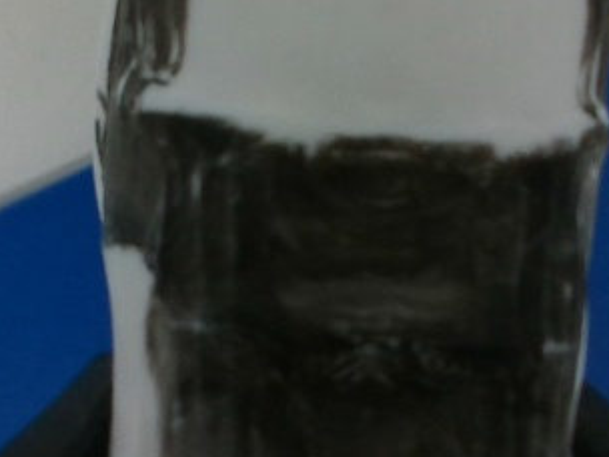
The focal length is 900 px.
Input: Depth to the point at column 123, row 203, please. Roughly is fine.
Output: 9 centimetres
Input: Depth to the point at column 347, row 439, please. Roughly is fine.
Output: 8 centimetres
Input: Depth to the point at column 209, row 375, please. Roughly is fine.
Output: 8 centimetres
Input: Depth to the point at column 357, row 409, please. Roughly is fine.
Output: 8 centimetres
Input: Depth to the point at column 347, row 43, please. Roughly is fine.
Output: 8 centimetres
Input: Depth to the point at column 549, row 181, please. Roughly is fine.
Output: 8 centimetres
